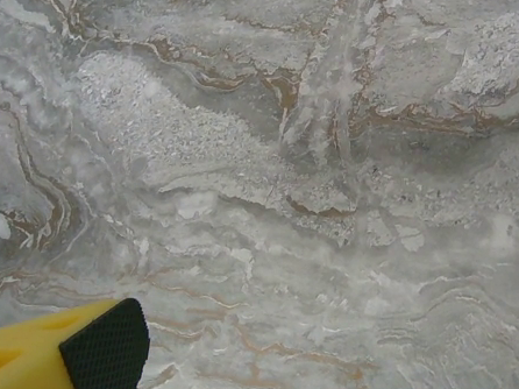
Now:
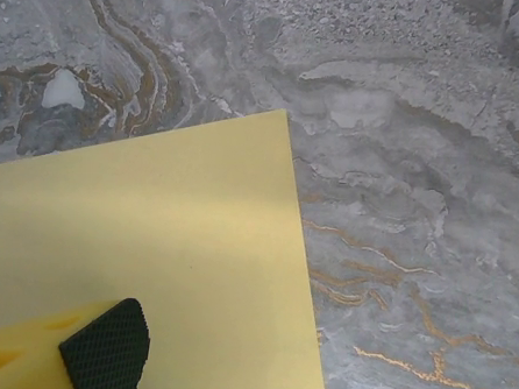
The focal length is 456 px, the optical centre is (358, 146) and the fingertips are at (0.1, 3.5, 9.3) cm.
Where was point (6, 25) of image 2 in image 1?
out of view
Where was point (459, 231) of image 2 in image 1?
[262, 272]
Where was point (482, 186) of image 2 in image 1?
[274, 240]
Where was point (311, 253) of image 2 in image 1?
[165, 308]
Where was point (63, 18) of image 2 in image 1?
[1, 179]
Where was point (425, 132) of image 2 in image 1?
[237, 211]
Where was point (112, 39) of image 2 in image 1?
[34, 187]
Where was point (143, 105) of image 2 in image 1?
[53, 228]
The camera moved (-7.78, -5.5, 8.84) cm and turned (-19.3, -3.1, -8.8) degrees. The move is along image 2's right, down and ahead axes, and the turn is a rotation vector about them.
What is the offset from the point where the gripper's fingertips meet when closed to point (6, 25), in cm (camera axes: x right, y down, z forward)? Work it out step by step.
In image 1: out of view, so can't triangulate
Estimated depth ≈ 20.8 cm
Right of the camera ≈ -16.3 cm
Down from the camera ≈ -5.6 cm
From the fingertips = (right, down, depth) - fingertips = (-16.3, -5.6, 20.8) - (0.1, 3.5, 9.3) = (-16.4, -9.1, 11.5) cm
If I closed now, would that point be between the fingertips? no
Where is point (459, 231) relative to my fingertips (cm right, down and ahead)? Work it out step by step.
In image 1: (262, 272)
Lens distortion: small
Without the rotation = (262, 272) rotated by (19.3, 3.1, 8.8) degrees = (284, 102)
Shift in x = 284 - 459 = -175 px
Pixels from centre = 284 - 358 = -74 px
Depth = (focal length · move right - pixels from centre · move ahead) / shift = (456 · (-7.78) - (-74) · 8.84) / (-175) = (-3547.68 - (-654.16)) / (-175) = -2893.52 / (-175) = 16.5 cm
Right of the camera = (x - centre x) · depth / focal length = (459 - 358) · 16.5 / 456 = 3.7 cm
Down from the camera = (y - centre y) · depth / focal length = (231 - 146) · 16.5 / 456 = 3.1 cm
From the fingertips = (right, down, depth) - fingertips = (3.7, 3.1, 16.5) - (0.1, 3.5, 9.3) = (3.6, -0.4, 7.2) cm
If I closed now, would that point be between the fingertips? no
